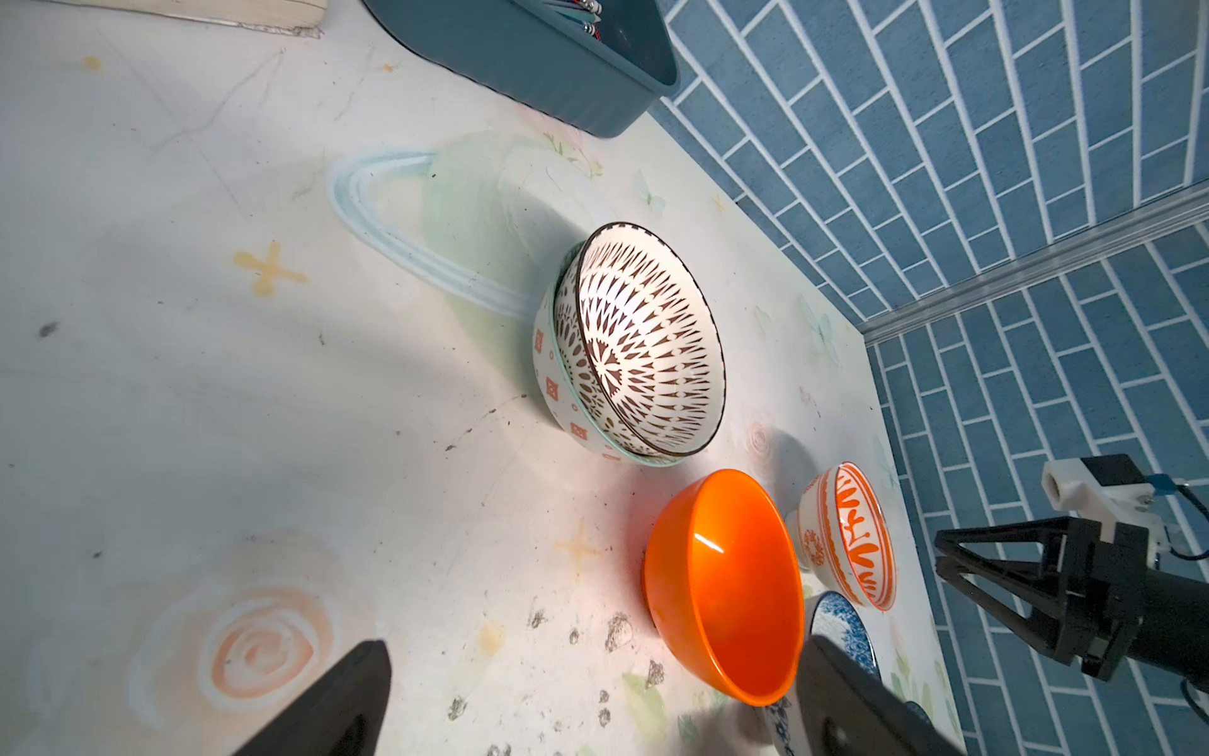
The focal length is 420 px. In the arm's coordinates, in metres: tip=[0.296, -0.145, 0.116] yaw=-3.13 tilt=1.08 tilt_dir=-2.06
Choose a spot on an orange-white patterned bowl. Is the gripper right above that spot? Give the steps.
Orange-white patterned bowl: pixel (837, 523)
Going straight down, the gripper lands at: (411, 627)
Gap right in the image ≈ 0.289 m
Gap up in the image ≈ 0.060 m
Image right, in the arm's axes = (cos(yaw), sin(yaw)) = (cos(-3.13), sin(-3.13)) = (-1.000, -0.012)
Image up, in the arm's axes = (-sin(yaw), cos(yaw)) = (0.012, -1.000)
Move = gap right × image right + gap up × image up = 0.289 × (-1.000, -0.012) + 0.060 × (0.012, -1.000) = (-0.288, -0.063) m
Goal = tip + move = (0.296, -0.145) + (-0.288, -0.063) = (0.008, -0.208) m
Length of the move = √((-0.288)² + (-0.063)²) = 0.295 m
Lined up (within 0.02 m)? 0.295 ≥ 0.02, so no
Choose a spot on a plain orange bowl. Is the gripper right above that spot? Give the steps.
Plain orange bowl: pixel (720, 568)
Going straight down, the gripper lands at: (411, 627)
Gap right in the image ≈ 0.180 m
Gap up in the image ≈ 0.027 m
Image right, in the arm's axes = (cos(yaw), sin(yaw)) = (cos(-3.13), sin(-3.13)) = (-1.000, -0.012)
Image up, in the arm's axes = (-sin(yaw), cos(yaw)) = (0.012, -1.000)
Move = gap right × image right + gap up × image up = 0.180 × (-1.000, -0.012) + 0.027 × (0.012, -1.000) = (-0.180, -0.029) m
Goal = tip + move = (0.296, -0.145) + (-0.180, -0.029) = (0.116, -0.174) m
Length of the move = √((-0.180)² + (-0.029)²) = 0.182 m
Lined up (within 0.02 m)? 0.182 ≥ 0.02, so no
